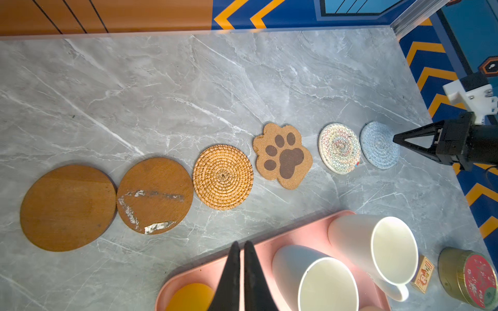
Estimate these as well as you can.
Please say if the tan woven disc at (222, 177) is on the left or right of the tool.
Left!
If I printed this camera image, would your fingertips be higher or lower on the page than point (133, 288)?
In the camera image, the fingertips appear higher than point (133, 288).
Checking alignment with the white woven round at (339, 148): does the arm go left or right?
Hmm, right.
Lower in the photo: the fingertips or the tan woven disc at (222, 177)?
In the photo, the fingertips appear lower than the tan woven disc at (222, 177).
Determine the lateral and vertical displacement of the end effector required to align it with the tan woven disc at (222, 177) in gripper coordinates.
You'd move 3.2cm left and 8.6cm down.
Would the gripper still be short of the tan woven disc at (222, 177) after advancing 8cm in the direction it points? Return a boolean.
True
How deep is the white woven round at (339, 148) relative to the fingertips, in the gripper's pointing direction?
27.5cm along the approach axis.
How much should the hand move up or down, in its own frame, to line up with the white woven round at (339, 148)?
You'd move 7.3cm down.
